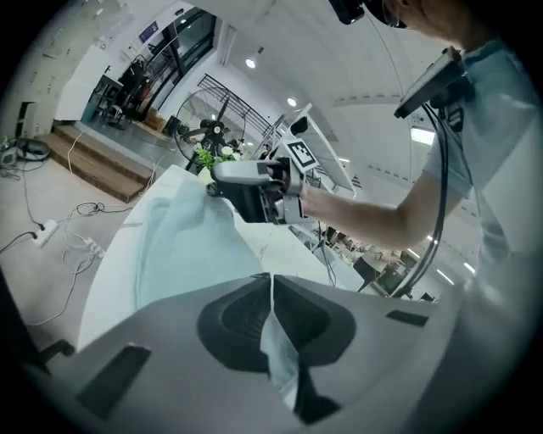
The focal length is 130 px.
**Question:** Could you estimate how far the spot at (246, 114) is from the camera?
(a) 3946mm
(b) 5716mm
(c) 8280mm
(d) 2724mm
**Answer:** (b) 5716mm

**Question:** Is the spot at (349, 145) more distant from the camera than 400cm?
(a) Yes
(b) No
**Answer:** (b) No

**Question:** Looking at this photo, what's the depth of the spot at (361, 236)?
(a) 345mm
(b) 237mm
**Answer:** (b) 237mm

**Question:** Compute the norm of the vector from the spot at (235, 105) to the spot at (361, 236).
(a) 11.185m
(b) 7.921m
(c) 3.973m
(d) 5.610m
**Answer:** (b) 7.921m

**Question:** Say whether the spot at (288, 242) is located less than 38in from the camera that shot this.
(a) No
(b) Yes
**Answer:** (b) Yes

